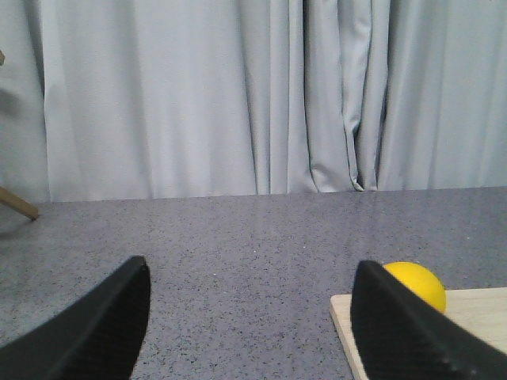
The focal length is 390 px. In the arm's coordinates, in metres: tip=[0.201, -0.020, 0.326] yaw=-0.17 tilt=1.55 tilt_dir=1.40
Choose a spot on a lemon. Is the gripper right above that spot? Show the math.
Lemon: pixel (413, 275)
Spot straight below the gripper: below the image
Offset right in the image: about 0.147 m
Offset up in the image: about 0.202 m
Image right, in the arm's axes = (cos(yaw), sin(yaw)) = (cos(-0.17), sin(-0.17)) = (0.986, -0.169)
Image up, in the arm's axes = (-sin(yaw), cos(yaw)) = (0.169, 0.986)
Move = offset right * image right + offset up * image up = 0.147 * (0.986, -0.169) + 0.202 * (0.169, 0.986) = (0.179, 0.174) m
Target = tip + move = (0.201, -0.020) + (0.179, 0.174) = (0.380, 0.154) m
Distance to move = sqrt(0.179^2 + 0.174^2) = 0.250 m
Lined up (within 0.02 m)? 0.250 >= 0.02, so no
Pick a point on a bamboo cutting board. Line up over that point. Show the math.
Bamboo cutting board: pixel (478, 309)
Spot straight below the gripper: below the image
Offset right in the image: about 0.234 m
Offset up in the image: about 0.229 m
Image right, in the arm's axes = (cos(yaw), sin(yaw)) = (cos(-0.17), sin(-0.17)) = (0.986, -0.169)
Image up, in the arm's axes = (-sin(yaw), cos(yaw)) = (0.169, 0.986)
Move = offset right * image right + offset up * image up = 0.234 * (0.986, -0.169) + 0.229 * (0.169, 0.986) = (0.269, 0.186) m
Target = tip + move = (0.201, -0.020) + (0.269, 0.186) = (0.470, 0.166) m
Distance to move = sqrt(0.269^2 + 0.186^2) = 0.327 m
Lined up before moving (within 0.02 m)? 0.327 >= 0.02, so no
